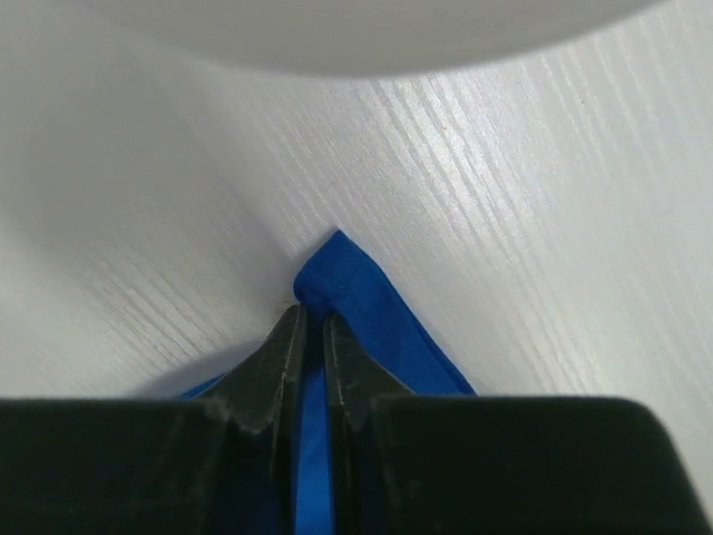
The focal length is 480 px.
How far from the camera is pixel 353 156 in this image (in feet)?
0.449

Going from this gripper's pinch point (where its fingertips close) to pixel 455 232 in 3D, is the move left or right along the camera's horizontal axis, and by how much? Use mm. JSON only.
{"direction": "right", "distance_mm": 43}

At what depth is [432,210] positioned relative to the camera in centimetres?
14.7

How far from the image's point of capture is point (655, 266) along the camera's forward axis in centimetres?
16.9

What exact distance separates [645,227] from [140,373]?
0.561 ft

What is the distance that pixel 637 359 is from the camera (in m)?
0.184

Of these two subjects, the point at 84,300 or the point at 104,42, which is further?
the point at 84,300

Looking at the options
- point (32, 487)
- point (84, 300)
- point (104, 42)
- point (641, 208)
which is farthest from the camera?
point (641, 208)

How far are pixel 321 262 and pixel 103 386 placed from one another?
83mm

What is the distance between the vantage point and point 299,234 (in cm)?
14.3

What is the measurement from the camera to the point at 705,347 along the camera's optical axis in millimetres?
187

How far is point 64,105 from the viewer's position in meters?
0.119

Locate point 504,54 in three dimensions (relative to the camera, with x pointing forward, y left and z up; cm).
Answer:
(13.4, -4.0, 5.8)

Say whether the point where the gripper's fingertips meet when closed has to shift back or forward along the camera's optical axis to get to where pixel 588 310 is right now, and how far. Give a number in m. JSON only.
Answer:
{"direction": "forward", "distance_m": 0.022}

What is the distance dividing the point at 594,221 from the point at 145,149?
137 millimetres

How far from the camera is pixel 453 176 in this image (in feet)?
0.473

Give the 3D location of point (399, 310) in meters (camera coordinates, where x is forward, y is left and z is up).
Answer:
(0.151, -0.013, -0.013)

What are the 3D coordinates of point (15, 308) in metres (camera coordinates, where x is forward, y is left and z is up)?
(0.136, 0.102, -0.012)

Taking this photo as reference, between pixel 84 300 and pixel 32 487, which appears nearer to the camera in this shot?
pixel 32 487

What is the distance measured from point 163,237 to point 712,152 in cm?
17.0

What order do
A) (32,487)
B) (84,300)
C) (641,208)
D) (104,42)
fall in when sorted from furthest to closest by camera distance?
(641,208) > (84,300) > (104,42) > (32,487)

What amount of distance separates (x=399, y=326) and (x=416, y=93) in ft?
0.228

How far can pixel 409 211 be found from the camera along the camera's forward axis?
146mm

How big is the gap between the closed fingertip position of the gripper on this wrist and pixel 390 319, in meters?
0.023

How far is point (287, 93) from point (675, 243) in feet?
0.447

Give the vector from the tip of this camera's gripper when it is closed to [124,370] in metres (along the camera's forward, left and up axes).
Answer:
(0.001, 0.062, -0.016)

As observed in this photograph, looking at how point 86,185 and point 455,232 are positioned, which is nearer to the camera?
point 86,185
